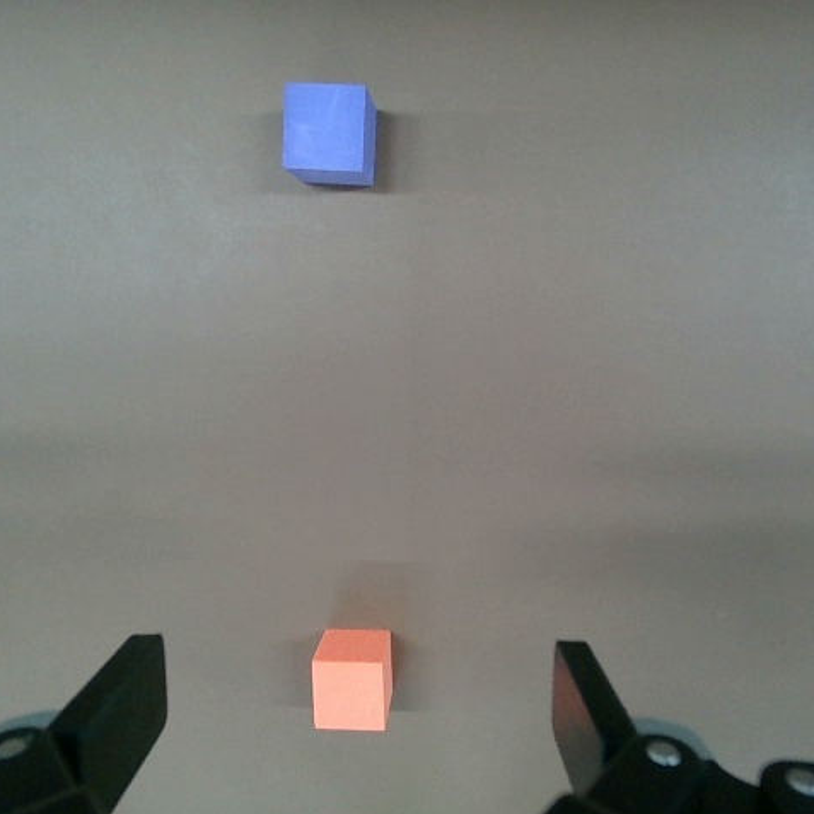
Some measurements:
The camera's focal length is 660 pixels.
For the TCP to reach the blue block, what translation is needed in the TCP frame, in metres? 0.043 metres left, 0.233 metres up and 0.340 metres forward in the gripper frame.
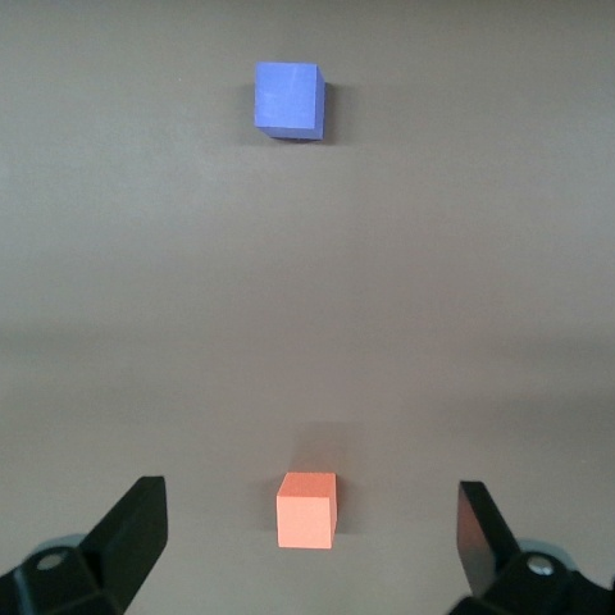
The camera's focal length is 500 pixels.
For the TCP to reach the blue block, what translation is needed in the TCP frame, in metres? 0.043 metres left, 0.233 metres up and 0.340 metres forward in the gripper frame.
